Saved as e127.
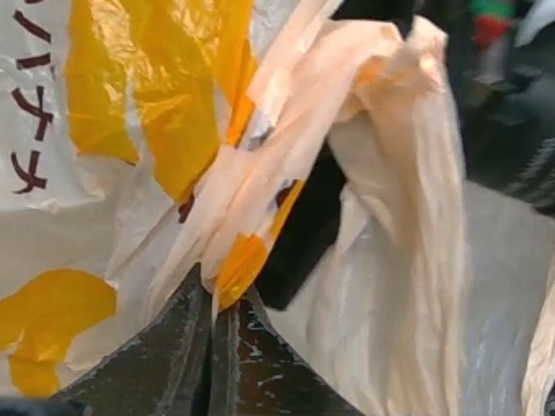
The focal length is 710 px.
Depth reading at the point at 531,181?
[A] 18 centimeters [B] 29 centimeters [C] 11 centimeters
[A]
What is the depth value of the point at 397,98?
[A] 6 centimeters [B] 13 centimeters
[B]
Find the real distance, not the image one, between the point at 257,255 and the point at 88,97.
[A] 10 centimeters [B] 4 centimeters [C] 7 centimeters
[B]
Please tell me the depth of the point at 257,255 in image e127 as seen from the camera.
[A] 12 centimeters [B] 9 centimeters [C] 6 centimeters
[A]
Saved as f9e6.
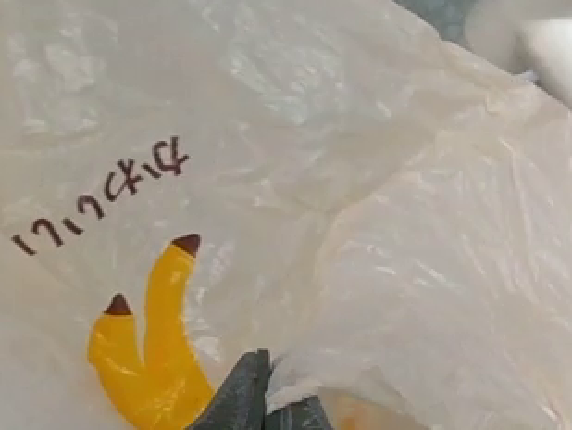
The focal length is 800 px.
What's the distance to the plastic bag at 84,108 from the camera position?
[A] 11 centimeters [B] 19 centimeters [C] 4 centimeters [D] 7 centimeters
[B]
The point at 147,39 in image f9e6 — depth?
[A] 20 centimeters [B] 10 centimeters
[A]
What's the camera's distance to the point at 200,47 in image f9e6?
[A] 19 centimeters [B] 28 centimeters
[A]
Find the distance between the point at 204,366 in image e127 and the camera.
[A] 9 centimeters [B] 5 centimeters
[A]
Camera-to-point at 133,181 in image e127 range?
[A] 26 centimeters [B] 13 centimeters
[B]
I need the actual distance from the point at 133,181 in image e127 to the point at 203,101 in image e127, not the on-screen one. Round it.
2 centimeters
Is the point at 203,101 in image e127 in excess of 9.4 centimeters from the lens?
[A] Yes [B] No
[A]
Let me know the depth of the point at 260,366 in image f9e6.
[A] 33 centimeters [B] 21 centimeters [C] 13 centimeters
[C]
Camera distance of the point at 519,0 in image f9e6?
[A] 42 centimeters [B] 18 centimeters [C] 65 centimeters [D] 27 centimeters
[D]
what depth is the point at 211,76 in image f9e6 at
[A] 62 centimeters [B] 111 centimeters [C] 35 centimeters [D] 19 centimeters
[D]
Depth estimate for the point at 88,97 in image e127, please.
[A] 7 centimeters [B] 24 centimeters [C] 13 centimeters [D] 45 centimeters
[C]
